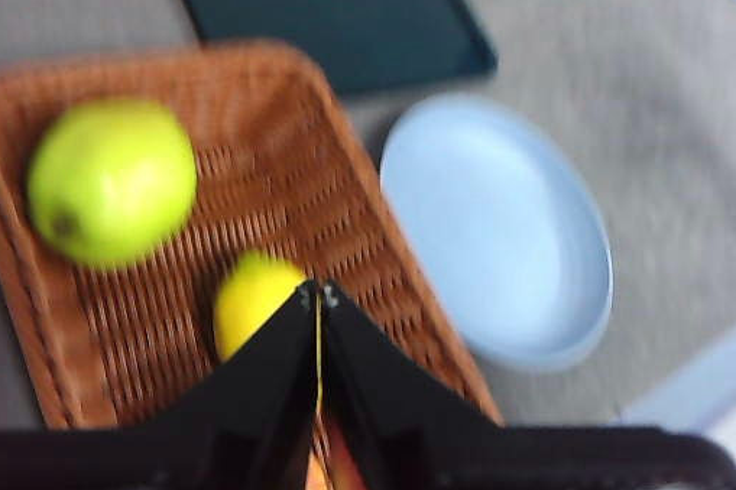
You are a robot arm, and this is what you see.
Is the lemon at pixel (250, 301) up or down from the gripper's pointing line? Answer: down
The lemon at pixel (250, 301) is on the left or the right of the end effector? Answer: left
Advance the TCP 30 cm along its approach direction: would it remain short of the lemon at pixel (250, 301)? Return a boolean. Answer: false
